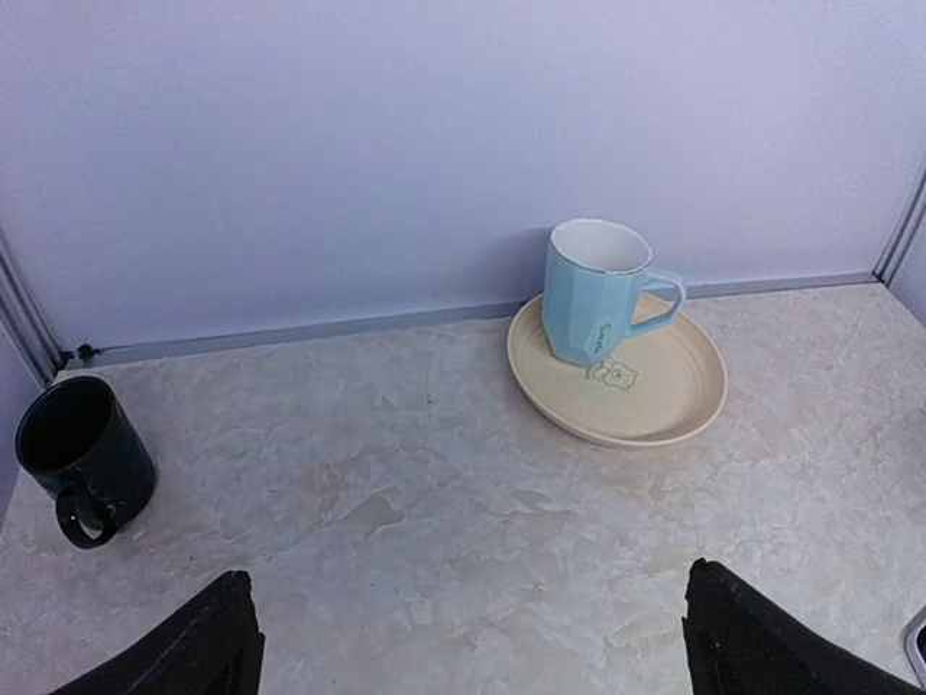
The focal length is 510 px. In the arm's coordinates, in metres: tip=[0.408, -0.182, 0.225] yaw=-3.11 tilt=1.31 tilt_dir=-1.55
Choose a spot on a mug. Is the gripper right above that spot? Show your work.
Mug: at (599, 274)
Where the gripper would land: below the picture
Error right in the picture ≈ 0.104 m
Error up in the picture ≈ 0.270 m
Picture right, in the arm's axes = (cos(yaw), sin(yaw)) = (cos(-3.11), sin(-3.11)) = (-1.000, -0.032)
Picture up, in the arm's axes = (-sin(yaw), cos(yaw)) = (0.032, -1.000)
Move = error right × picture right + error up × picture up = 0.104 × (-1.000, -0.032) + 0.270 × (0.032, -1.000) = (-0.095, -0.273) m
Goal = tip + move = (0.408, -0.182) + (-0.095, -0.273) = (0.313, -0.455) m
Distance to move = √((-0.095)² + (-0.273)²) = 0.289 m
Lined up (within 0.02 m)? 0.289 ≥ 0.02, so no
